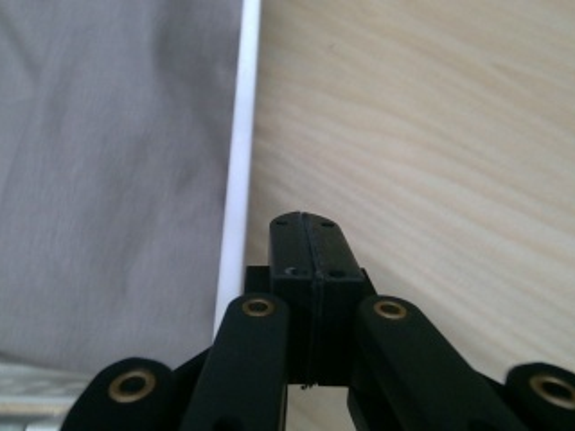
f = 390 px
Operator: how far away is the point at <430, 272> from the camera in this shot
Robot: The range from the camera to the point at <430, 272> is 178 millimetres.
Operator: Who is nearer to the camera, the point at <171, 103> or the point at <430, 288>?
Robot: Of the two, the point at <171, 103> and the point at <430, 288>, the one nearest the camera is the point at <430, 288>.
Operator: What's the straight distance from the point at <171, 103> over to the point at <6, 131>?
Robot: The direct distance between the point at <171, 103> and the point at <6, 131> works out to 85 millimetres.
Operator: Calculate the distance from the point at <430, 272> to the point at <302, 263>.
Robot: A straight line from the point at <430, 272> to the point at <302, 263> would be 114 millimetres long.
